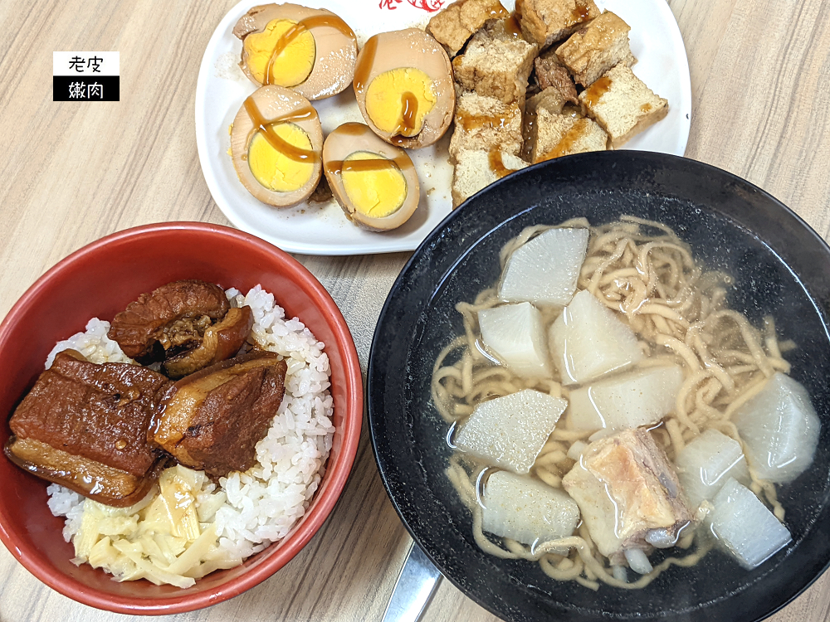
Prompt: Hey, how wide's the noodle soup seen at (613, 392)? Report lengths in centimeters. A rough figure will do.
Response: 16

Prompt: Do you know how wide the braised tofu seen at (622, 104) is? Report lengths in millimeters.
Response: 36

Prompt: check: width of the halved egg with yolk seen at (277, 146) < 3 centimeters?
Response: no

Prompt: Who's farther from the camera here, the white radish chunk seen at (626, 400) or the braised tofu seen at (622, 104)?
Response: braised tofu

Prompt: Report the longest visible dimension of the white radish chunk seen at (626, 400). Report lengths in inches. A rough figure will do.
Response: 2

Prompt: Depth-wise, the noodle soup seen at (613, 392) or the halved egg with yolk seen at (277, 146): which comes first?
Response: noodle soup

